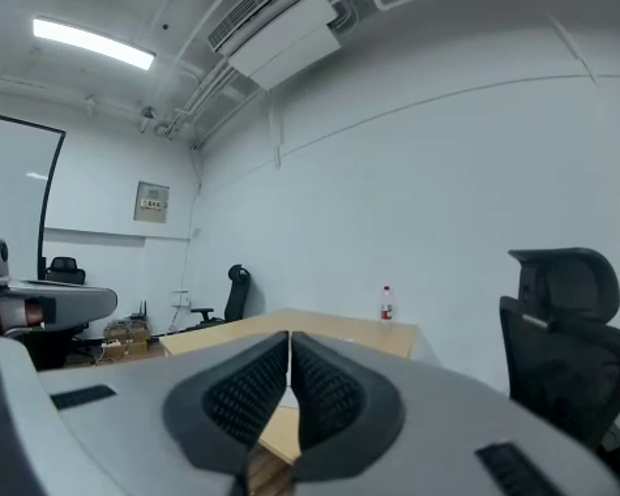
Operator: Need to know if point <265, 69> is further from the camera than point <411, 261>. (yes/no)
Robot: Yes.
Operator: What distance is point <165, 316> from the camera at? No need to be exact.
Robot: 2.4 m.
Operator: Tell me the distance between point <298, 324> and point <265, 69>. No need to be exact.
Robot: 2.2 m.
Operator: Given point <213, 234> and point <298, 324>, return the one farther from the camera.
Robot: Point <213, 234>.
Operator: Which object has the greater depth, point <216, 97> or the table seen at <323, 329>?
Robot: Point <216, 97>.
